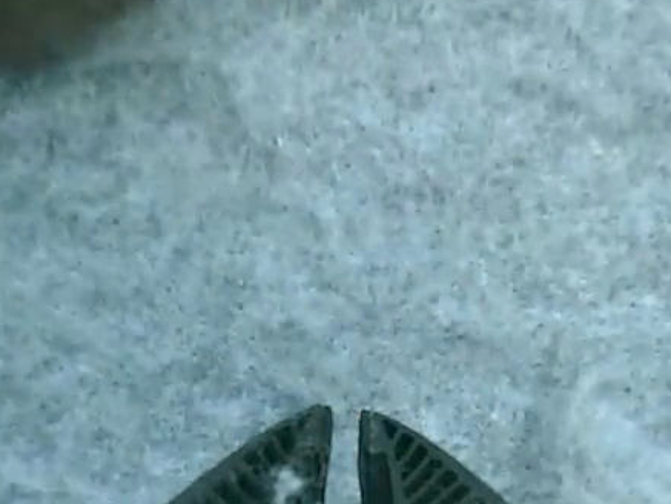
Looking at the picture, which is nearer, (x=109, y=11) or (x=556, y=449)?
(x=556, y=449)

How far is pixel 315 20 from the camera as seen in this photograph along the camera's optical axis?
152mm

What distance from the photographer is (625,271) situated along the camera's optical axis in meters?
0.135

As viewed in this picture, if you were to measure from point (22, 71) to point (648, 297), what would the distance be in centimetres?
13.8

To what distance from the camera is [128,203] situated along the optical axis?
0.147 m

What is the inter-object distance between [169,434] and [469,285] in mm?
66

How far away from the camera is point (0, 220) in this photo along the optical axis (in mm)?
149

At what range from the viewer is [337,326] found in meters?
0.138

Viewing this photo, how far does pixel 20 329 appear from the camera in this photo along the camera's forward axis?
14.4cm

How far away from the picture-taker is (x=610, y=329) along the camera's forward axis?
0.133m

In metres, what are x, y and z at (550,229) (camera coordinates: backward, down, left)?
(-0.139, -0.005, -0.044)

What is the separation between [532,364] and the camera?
5.25 inches

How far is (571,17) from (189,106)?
83 millimetres

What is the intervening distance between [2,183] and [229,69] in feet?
0.171

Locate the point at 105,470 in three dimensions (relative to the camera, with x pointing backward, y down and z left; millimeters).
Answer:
(-137, 43, 45)

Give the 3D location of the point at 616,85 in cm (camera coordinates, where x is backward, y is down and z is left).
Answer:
(-14.4, -3.5, -5.9)

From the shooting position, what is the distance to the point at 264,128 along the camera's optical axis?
0.486 feet

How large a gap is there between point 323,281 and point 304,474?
0.047 metres

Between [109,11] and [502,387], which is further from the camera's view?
[109,11]

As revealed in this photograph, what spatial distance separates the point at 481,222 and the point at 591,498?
0.058 m
